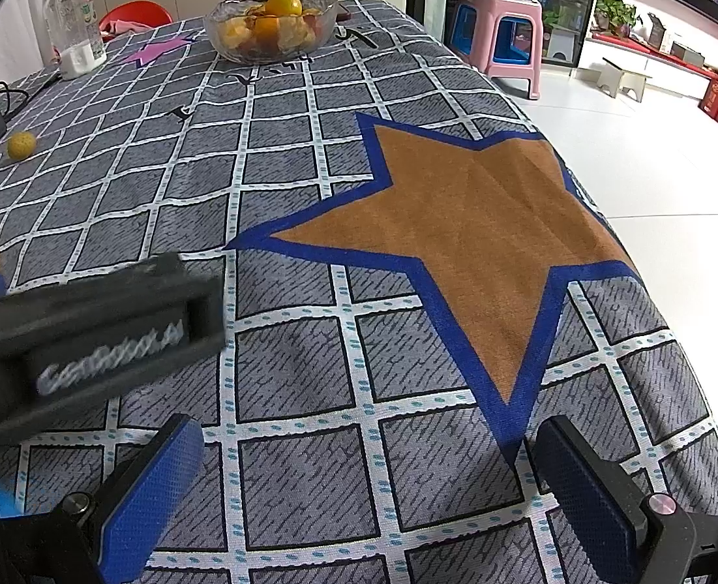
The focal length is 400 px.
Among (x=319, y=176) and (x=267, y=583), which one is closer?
(x=267, y=583)

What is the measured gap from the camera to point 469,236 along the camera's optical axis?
0.525 feet

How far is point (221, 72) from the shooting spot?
301 millimetres

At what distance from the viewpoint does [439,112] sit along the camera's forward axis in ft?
0.737

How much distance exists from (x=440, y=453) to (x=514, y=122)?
0.651ft

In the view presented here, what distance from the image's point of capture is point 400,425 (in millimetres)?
114

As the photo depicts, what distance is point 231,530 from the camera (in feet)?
0.311

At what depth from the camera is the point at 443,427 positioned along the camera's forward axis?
11.3 centimetres

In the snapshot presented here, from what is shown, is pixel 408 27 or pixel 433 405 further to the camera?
pixel 408 27

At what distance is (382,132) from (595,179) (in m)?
1.236

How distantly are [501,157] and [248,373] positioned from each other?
158 mm

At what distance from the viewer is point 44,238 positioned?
17.0cm

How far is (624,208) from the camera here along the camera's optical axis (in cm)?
105.2

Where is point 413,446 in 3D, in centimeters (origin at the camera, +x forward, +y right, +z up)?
(11.0, 1.6, -4.5)

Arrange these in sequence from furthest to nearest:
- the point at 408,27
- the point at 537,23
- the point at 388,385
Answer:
the point at 537,23 → the point at 408,27 → the point at 388,385

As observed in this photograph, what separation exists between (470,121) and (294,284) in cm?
14.6

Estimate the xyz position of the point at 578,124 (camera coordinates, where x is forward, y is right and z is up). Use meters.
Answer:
(1.392, 0.904, 0.701)

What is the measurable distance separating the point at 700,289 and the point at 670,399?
1.137m

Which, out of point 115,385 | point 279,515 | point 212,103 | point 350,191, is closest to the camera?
point 115,385

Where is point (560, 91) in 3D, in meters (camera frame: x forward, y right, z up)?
(1.618, 0.978, 0.993)

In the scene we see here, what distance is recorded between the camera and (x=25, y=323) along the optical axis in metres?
0.051

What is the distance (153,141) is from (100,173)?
0.134 feet

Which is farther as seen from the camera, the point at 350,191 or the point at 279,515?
the point at 350,191
